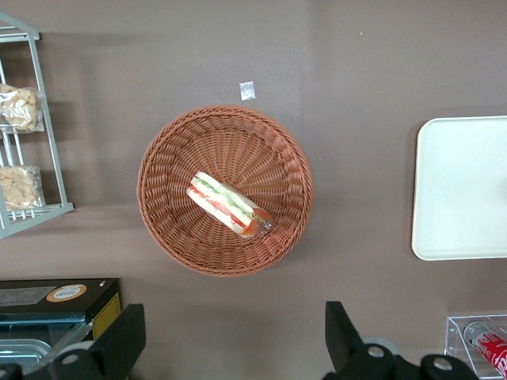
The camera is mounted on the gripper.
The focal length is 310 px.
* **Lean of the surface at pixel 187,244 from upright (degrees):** 30
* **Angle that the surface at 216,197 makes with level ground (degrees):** 45
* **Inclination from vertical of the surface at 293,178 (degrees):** 32
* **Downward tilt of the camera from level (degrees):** 81
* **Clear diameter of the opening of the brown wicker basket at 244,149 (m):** 0.27
